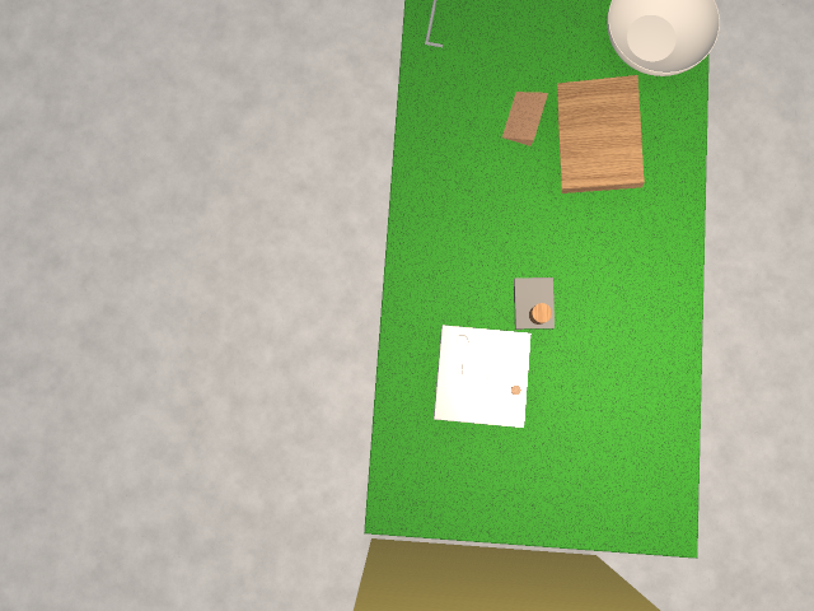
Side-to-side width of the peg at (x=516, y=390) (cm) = 1.6 centimeters
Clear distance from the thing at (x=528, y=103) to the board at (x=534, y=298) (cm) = 22.3 centimeters
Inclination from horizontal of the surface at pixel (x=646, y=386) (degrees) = 0°
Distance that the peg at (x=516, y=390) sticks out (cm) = 0.7 centimeters
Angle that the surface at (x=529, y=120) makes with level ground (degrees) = 31°
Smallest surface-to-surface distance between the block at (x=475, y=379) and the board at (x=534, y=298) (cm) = 0.7 centimeters
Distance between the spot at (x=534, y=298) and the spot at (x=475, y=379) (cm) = 16.4 centimeters
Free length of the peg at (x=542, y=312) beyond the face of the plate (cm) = 3.3 centimeters
